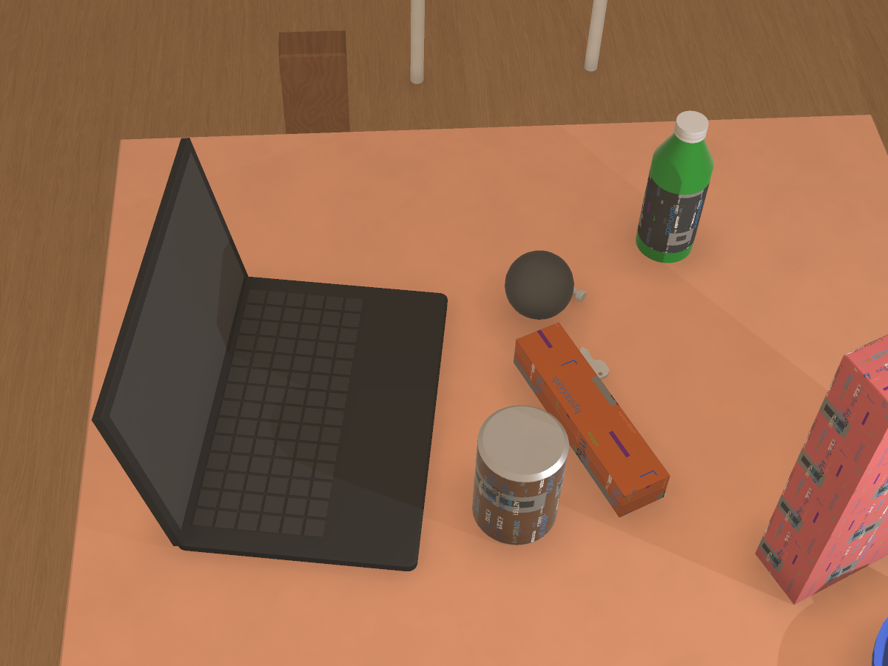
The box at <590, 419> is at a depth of 1130 millimetres.
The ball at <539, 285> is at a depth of 1198 millimetres.
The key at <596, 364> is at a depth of 1211 millimetres.
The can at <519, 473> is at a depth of 1008 millimetres.
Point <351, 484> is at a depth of 1112 millimetres.
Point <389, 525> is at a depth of 1088 millimetres.
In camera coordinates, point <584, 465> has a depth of 1142 millimetres.
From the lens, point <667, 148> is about 1208 millimetres away.
